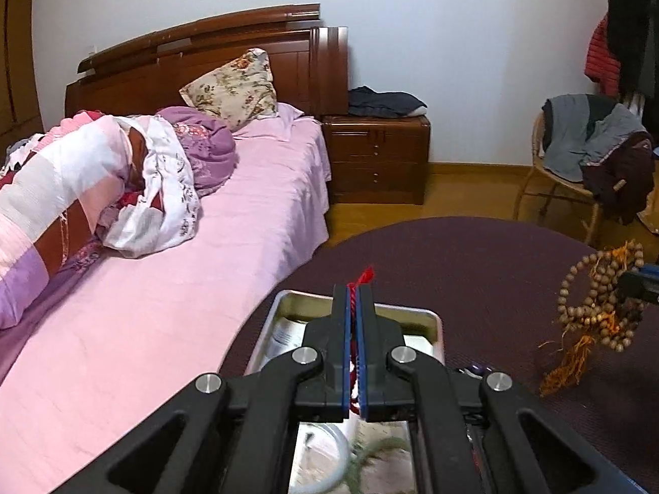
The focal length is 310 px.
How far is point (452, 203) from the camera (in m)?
1.716
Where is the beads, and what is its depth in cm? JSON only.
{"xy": [597, 298], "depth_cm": 16.3}
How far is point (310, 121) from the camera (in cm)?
145.9
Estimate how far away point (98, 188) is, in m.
0.546
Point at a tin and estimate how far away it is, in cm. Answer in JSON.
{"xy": [425, 315], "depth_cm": 26.6}
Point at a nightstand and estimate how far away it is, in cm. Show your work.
Pixel: (375, 158)
Opposite edges: (375, 203), (376, 118)
Size in the image = √((376 - 375)² + (203 - 118)²) = 85 px
Actual size ≈ 45.5 cm
Distance from the camera = focal length · actual size / size in the image = 310 · 45.5 / 85 = 165.9 cm
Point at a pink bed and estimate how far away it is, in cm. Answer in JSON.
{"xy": [143, 294], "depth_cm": 51.3}
